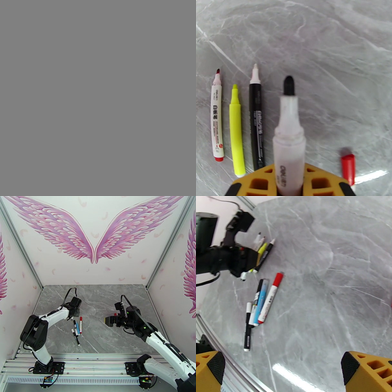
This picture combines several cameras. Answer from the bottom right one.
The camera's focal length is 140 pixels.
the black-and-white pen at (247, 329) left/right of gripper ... left
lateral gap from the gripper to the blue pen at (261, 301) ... left: 2.3 in
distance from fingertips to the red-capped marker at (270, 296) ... 11.3 in
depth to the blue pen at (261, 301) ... 15.2 in
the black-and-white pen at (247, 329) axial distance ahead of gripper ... 9.0 in
